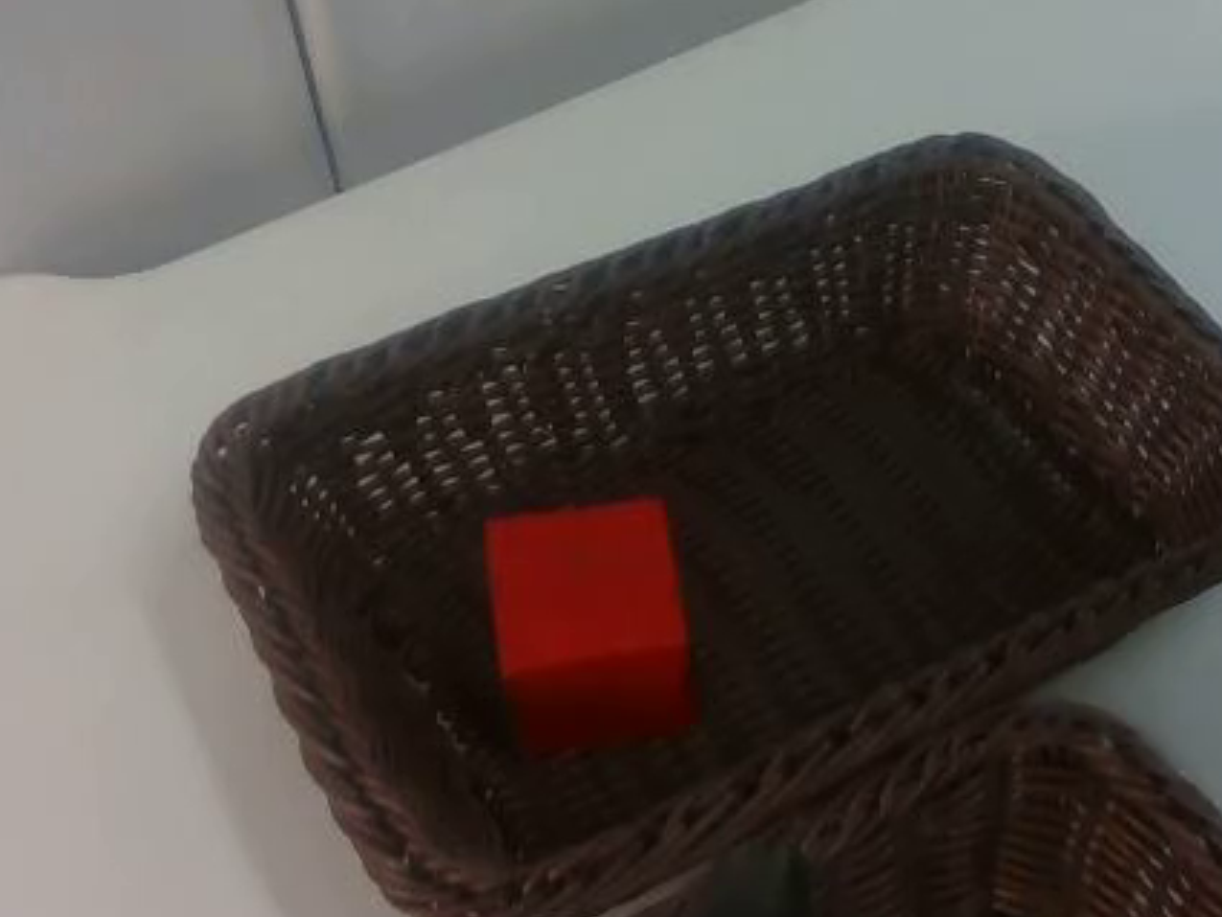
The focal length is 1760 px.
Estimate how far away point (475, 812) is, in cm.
48.5
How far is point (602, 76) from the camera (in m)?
0.752
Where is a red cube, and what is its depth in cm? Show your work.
Location: (593, 648)
Edge pixels: (573, 511), (605, 744)
Size in the image = sqrt((605 - 573)**2 + (744 - 511)**2) = 235 px
Physical size ~ 6.7 cm
Depth = focal length * physical size / size in the image = 1760 * 6.7 / 235 = 50.2 cm
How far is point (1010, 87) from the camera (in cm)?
72.2
